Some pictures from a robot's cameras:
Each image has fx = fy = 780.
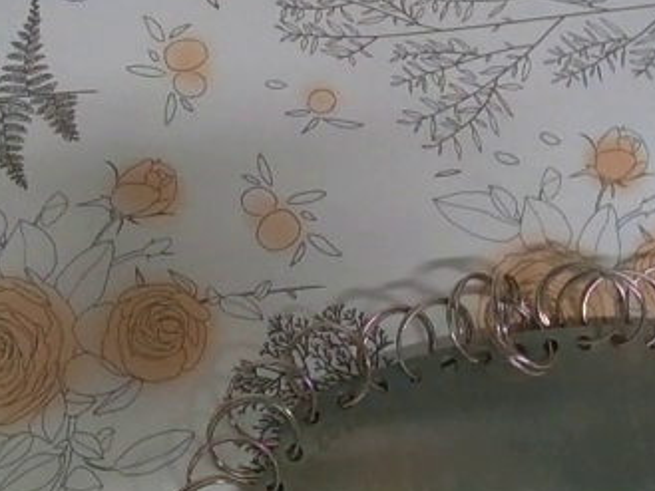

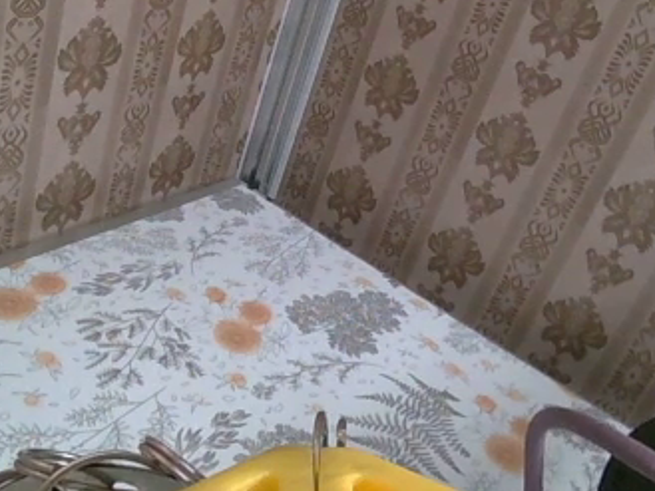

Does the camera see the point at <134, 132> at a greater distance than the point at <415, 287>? no
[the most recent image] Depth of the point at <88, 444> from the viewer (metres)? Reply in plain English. About 0.508 metres from the camera.
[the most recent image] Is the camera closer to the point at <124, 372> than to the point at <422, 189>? yes
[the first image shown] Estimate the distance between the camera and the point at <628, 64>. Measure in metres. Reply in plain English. 0.245 metres from the camera.
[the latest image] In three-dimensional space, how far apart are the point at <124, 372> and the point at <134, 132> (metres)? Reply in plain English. Close to 0.264 metres.
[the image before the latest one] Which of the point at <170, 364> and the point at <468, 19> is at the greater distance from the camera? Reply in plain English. The farther one is the point at <468, 19>.
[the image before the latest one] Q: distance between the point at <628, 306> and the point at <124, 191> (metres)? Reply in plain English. It comes to 0.144 metres.
